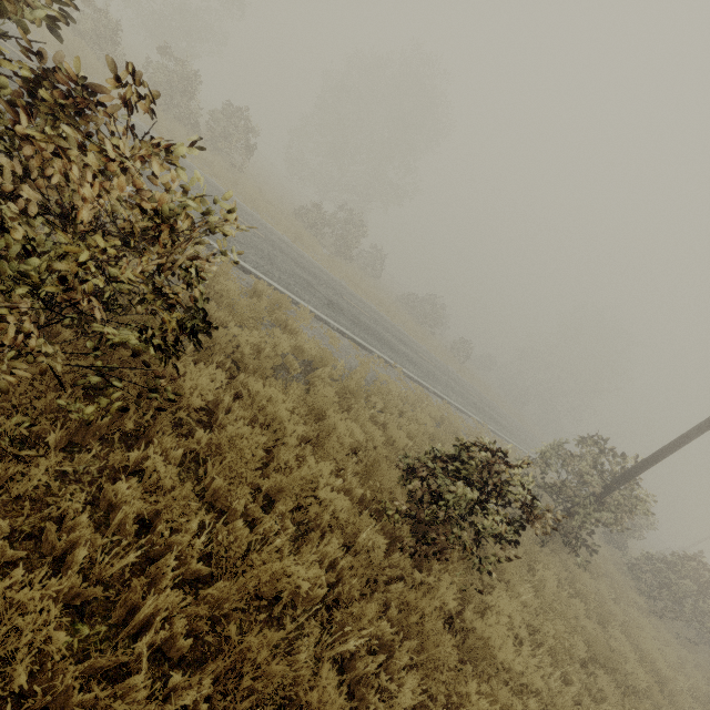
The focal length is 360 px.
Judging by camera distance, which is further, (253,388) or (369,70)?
(369,70)

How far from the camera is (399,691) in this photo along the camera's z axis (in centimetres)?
319

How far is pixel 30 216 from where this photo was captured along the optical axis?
215cm

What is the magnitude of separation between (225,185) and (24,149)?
51.5 feet

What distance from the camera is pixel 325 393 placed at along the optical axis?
625 centimetres

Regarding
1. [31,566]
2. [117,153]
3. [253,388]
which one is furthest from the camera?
[253,388]

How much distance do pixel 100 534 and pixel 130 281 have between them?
191cm

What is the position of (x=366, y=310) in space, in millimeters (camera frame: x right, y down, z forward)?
(553, -2132, 16844)

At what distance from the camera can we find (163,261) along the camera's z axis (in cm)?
198

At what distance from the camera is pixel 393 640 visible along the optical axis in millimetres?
3850

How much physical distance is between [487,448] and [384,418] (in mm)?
3349

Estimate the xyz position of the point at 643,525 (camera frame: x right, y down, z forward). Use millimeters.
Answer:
(14322, 8440, 17594)

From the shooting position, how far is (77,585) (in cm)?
219

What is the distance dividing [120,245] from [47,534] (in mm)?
2014

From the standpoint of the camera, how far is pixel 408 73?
1321 inches

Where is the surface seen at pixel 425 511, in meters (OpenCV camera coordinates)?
(0.96, 2.14, 4.84)

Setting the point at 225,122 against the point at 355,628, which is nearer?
the point at 355,628

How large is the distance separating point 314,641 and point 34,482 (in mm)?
2633

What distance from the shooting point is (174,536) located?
2.77 metres

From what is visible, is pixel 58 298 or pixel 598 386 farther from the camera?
pixel 598 386

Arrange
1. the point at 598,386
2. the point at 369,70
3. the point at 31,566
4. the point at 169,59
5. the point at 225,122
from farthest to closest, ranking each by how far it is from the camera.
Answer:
the point at 598,386 → the point at 369,70 → the point at 225,122 → the point at 169,59 → the point at 31,566

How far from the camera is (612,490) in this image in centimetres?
1009
